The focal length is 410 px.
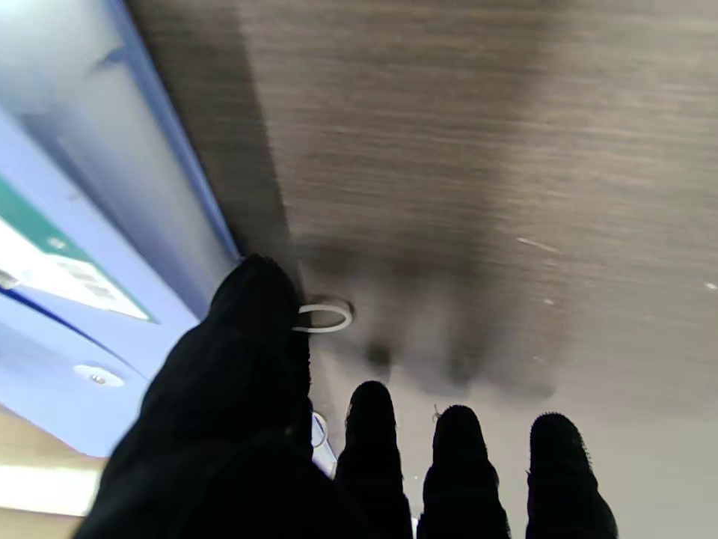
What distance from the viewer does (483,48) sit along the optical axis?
2.88 inches

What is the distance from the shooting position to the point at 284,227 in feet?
0.407

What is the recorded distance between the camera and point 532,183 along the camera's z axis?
92mm

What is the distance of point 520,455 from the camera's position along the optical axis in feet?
0.714

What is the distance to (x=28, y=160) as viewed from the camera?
0.256 feet

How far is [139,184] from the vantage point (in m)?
0.096

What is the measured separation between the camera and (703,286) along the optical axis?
101 millimetres

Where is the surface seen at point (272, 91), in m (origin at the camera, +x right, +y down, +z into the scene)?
(-0.019, -0.039, 0.091)

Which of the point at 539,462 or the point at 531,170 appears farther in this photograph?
the point at 539,462

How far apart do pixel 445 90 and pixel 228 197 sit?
0.069 metres

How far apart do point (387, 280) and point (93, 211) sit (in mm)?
80

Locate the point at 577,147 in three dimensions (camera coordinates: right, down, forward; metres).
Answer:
(0.045, -0.025, 0.082)

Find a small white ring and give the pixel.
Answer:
[323, 317]

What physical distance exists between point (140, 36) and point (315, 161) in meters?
0.044

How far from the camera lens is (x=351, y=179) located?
4.08 inches

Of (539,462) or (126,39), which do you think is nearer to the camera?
(126,39)

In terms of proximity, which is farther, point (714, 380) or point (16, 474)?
point (16, 474)
